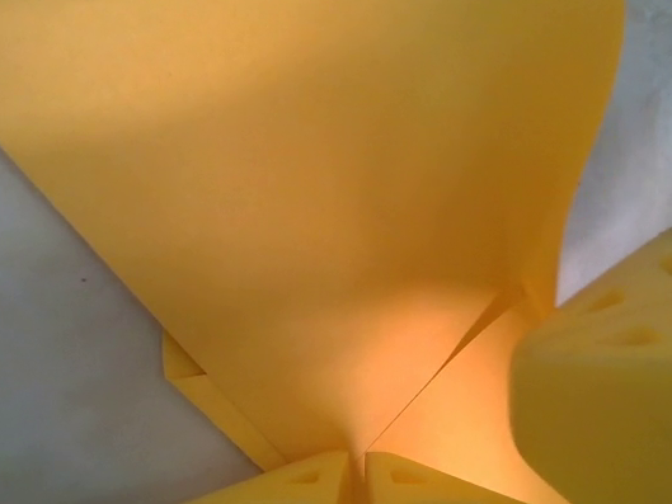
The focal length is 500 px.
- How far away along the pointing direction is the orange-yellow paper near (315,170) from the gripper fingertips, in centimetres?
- It's 1.7cm.
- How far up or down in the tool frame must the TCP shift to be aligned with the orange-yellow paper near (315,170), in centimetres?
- It's 5.3cm up.
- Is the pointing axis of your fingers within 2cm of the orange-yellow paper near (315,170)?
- No
